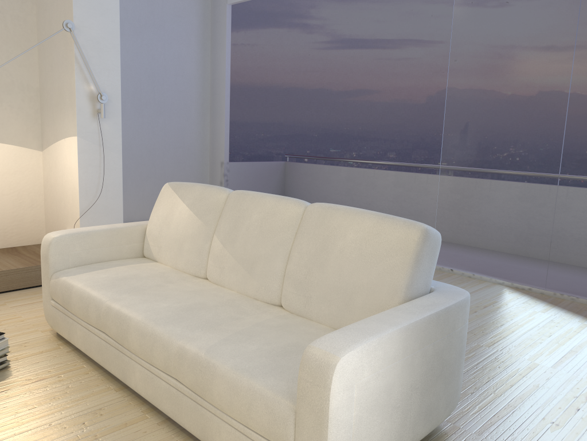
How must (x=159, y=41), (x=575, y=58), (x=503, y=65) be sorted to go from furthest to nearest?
(x=159, y=41) > (x=503, y=65) > (x=575, y=58)

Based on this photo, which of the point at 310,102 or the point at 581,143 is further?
the point at 310,102

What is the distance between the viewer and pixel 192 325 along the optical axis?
2067 mm

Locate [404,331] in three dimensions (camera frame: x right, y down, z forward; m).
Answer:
(0.36, 0.35, 1.62)

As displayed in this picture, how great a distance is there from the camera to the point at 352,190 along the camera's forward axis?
21.8ft

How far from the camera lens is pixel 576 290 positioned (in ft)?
12.6

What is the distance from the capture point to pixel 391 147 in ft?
32.1

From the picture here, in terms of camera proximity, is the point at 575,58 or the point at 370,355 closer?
the point at 370,355

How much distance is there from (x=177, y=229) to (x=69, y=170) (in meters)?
1.51

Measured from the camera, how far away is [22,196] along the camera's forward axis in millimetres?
4183

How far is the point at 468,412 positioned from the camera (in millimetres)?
2201

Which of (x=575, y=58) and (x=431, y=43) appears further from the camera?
(x=431, y=43)

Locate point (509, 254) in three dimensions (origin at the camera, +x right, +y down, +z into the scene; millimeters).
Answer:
(1779, 280, 4179)

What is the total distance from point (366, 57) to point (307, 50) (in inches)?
43.8

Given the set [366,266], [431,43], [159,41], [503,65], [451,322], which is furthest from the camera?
[431,43]

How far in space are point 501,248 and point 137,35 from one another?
4607 mm

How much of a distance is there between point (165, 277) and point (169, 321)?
639 mm

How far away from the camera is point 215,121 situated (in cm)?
673

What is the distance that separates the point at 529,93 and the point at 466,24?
2.67ft

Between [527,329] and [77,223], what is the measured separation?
326 centimetres

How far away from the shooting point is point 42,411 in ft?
6.84

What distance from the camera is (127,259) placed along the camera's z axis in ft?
10.1

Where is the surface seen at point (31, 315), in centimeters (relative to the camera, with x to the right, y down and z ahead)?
(-161, 59, 313)
